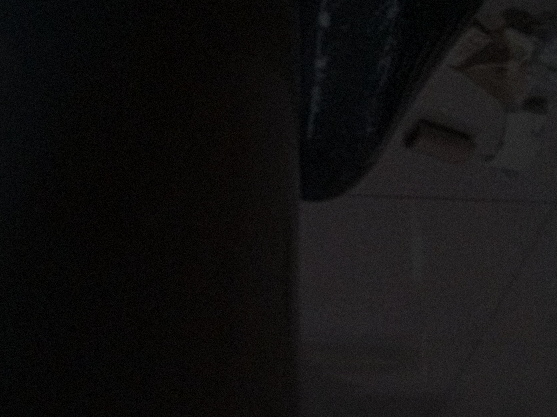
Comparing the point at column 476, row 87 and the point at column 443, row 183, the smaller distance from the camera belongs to the point at column 476, row 87.
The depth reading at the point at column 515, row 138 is 1093 millimeters.
